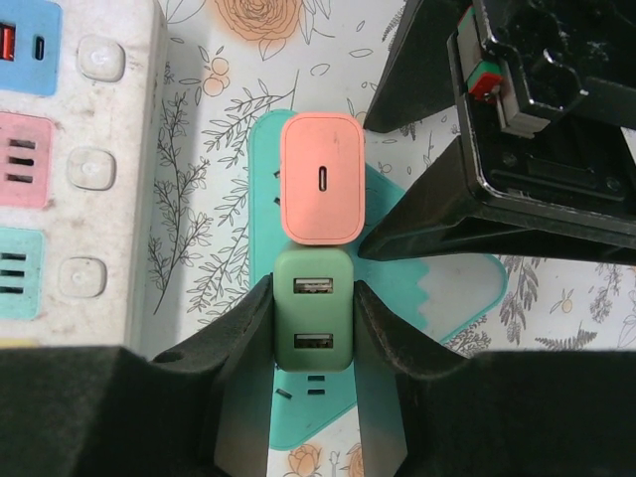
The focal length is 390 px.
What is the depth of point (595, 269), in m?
0.255
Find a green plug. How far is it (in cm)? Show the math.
Pixel: (313, 323)
Opposite edges: (313, 247), (313, 372)
Size in the image = 372 - 247 = 125 px
Real size ≈ 4.0 cm
Depth = focal length · real size / size in the image = 390 · 4.0 / 125 = 12.5 cm
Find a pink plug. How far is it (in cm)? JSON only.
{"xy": [322, 179], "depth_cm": 12.7}
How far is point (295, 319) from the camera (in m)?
0.125
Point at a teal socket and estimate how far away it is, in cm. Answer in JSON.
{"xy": [22, 271], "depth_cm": 14.7}
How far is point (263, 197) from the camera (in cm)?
19.1
